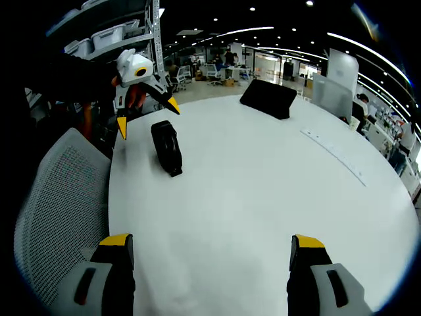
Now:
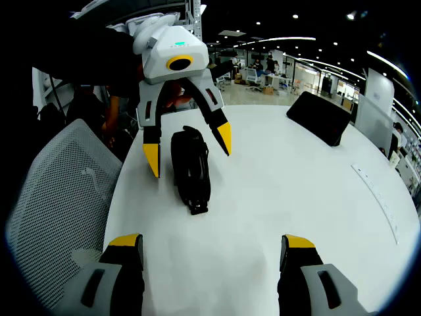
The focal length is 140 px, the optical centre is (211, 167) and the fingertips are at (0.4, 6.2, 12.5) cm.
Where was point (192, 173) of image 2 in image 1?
[168, 145]
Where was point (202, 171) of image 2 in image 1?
[174, 145]
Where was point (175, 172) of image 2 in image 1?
[157, 150]
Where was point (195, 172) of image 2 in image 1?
[171, 145]
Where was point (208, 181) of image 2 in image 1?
[180, 151]
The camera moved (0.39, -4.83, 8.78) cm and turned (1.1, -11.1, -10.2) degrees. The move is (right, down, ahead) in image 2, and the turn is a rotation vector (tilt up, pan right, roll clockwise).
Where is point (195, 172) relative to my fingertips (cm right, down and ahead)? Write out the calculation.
Same point in image 1: (171, 145)
Lens distortion: small
With the camera's turn undone = (171, 145) rotated by (-1.1, 11.1, 10.2) degrees = (203, 144)
Shift in y = 144 − 172 = -28 px
Pixels from centre = 144 − 167 = -23 px
Depth = (focal length × move down − pixels from centre × move ahead) / shift = (140 × (-4.83) − (-23) × 8.78) / (-28) = (-676.2 − (-201.94)) / (-28) = -474.26 / (-28) = 16.9 cm
Right of the camera = (x − centre x) × depth / focal length = (195 − 211) × 16.9 / 140 = -1.9 cm
Down from the camera = (y − centre y) × depth / focal length = (172 − 167) × 16.9 / 140 = 0.6 cm
Offset = (right, down, depth) − fingertips = (-1.9, 0.6, 16.9) − (0.4, 6.2, 12.5) = (-2.3, -5.6, 4.4) cm
Is that point where the fingertips would close? no
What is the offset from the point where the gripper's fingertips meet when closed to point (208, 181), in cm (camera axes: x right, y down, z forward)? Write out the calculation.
Same point in image 1: (180, 151)
Lens distortion: small
With the camera's turn undone = (180, 151) rotated by (-1.1, 11.1, 10.2) degrees = (210, 151)
Shift in y = 151 − 181 = -30 px
Pixels from centre = 151 − 167 = -16 px
Depth = (focal length × move down − pixels from centre × move ahead) / shift = (140 × (-4.83) − (-16) × 8.78) / (-30) = (-676.2 − (-140.48)) / (-30) = -535.72 / (-30) = 17.9 cm
Right of the camera = (x − centre x) × depth / focal length = (208 − 211) × 17.9 / 140 = -0.4 cm
Down from the camera = (y − centre y) × depth / focal length = (181 − 167) × 17.9 / 140 = 1.8 cm
Offset = (right, down, depth) − fingertips = (-0.4, 1.8, 17.9) − (0.4, 6.2, 12.5) = (-0.8, -4.4, 5.4) cm
Is that point where the fingertips would close? no
